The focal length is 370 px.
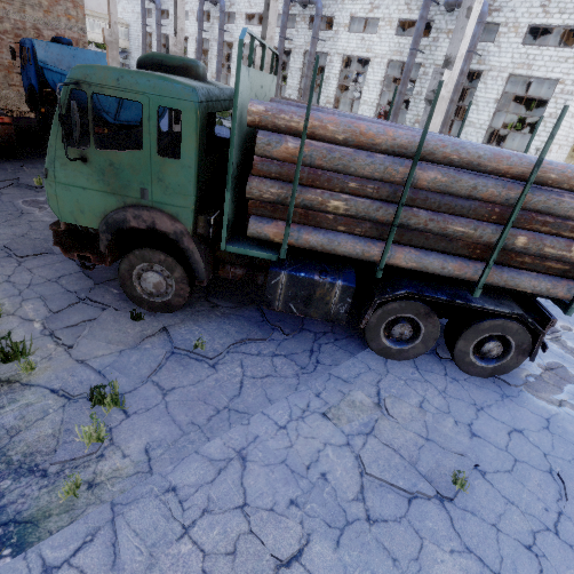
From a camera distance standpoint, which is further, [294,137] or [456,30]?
[456,30]

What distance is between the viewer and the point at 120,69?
4.89 metres

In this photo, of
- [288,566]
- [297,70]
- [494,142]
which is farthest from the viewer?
[494,142]

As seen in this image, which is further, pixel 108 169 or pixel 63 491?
pixel 108 169

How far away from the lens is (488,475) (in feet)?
15.4

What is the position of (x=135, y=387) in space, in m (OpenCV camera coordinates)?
(-2.08, 1.38, 5.01)

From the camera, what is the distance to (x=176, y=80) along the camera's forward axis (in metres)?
4.89

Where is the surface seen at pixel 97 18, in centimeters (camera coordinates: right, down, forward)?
(-2583, -3651, 5133)

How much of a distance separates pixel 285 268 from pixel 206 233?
1385mm

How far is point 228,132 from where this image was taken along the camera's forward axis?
29044 millimetres

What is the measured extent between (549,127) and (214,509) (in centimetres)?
2756

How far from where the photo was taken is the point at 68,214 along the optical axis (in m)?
5.79

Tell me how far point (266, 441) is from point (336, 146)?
3925 mm

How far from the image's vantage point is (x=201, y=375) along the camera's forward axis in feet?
17.8

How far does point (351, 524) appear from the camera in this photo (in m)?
3.84

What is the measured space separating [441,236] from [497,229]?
0.73 m

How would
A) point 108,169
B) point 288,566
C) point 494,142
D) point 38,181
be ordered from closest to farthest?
point 288,566 < point 108,169 < point 38,181 < point 494,142

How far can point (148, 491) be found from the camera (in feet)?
12.5

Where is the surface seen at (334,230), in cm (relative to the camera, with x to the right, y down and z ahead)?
(71, -84, 552)

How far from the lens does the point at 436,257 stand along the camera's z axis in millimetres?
5389

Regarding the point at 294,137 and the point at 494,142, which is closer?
the point at 294,137

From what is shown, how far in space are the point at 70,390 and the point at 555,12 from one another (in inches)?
1162

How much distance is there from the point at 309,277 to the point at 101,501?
3.81 m
